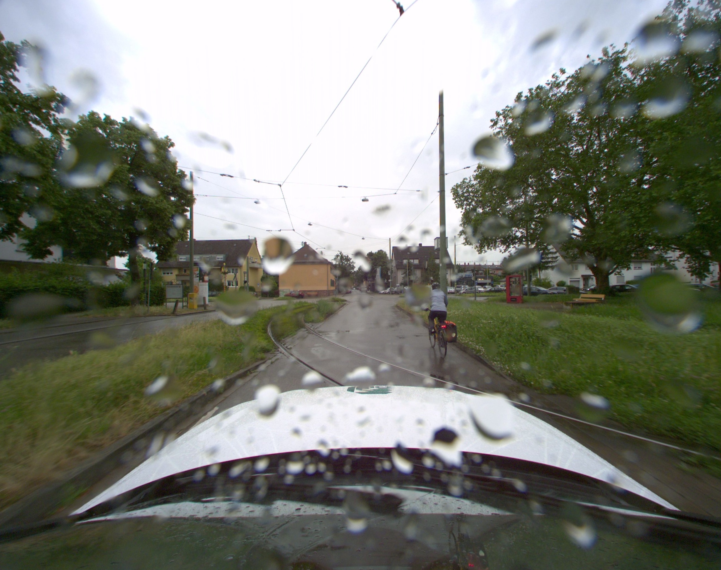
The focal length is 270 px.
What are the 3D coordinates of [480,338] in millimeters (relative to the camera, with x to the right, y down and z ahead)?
(2766, 1310, 6470)

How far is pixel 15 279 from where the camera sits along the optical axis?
1548 cm

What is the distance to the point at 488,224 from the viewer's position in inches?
848

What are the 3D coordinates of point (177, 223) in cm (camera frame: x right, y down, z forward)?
(-1185, -369, 1696)

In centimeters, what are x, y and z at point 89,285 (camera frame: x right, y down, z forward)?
(-2019, 13, 1971)

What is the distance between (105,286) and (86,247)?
250 inches

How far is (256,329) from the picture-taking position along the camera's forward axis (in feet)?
30.2

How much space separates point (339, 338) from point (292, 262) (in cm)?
4871

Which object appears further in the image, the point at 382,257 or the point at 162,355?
the point at 382,257

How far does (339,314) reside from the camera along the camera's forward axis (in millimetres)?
15977

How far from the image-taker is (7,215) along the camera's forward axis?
981 centimetres

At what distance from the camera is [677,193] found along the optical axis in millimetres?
13064

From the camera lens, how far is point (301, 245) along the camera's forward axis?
206 ft

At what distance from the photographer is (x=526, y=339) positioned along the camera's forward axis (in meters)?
5.80

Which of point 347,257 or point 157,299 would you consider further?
point 347,257

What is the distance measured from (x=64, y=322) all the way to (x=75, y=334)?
5.15m

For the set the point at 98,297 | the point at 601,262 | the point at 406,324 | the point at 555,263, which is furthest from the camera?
the point at 555,263

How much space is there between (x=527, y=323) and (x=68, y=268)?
29697 mm

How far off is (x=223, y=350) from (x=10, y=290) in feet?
63.1

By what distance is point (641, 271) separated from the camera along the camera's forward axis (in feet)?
193

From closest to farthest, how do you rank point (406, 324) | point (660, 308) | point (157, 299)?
point (406, 324) → point (660, 308) → point (157, 299)

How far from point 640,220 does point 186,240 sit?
91.5 ft

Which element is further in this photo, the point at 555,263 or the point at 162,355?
the point at 555,263
